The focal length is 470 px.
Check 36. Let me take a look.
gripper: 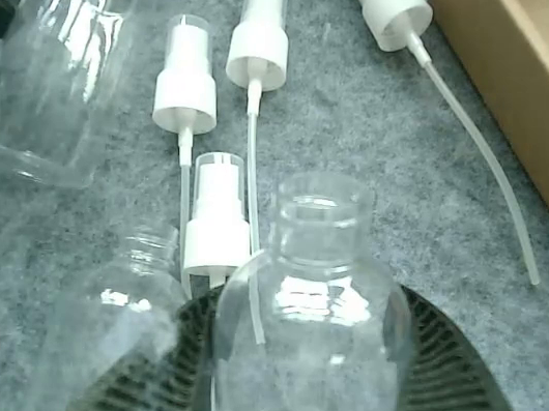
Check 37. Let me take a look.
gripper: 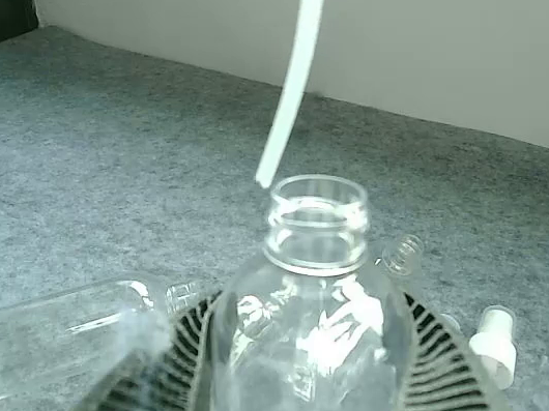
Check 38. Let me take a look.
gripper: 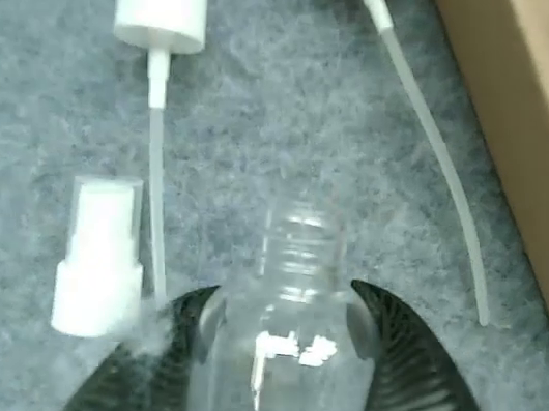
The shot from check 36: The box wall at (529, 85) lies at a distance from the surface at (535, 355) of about 9 centimeters.
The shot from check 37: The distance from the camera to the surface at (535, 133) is 41 centimeters.
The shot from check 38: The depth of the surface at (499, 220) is 14 centimeters.
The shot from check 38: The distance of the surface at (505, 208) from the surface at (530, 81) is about 5 centimeters.
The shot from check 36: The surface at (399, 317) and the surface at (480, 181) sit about 9 centimeters from each other.
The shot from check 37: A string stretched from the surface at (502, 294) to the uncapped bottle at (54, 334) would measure 26 centimeters.
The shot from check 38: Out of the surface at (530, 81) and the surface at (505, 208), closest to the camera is the surface at (530, 81).
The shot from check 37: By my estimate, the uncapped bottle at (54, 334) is 26 centimeters from the camera.
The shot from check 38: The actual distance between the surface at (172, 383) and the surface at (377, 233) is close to 8 centimeters.
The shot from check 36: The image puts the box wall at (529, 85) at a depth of 15 centimeters.
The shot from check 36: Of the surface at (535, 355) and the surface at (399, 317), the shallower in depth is the surface at (399, 317).
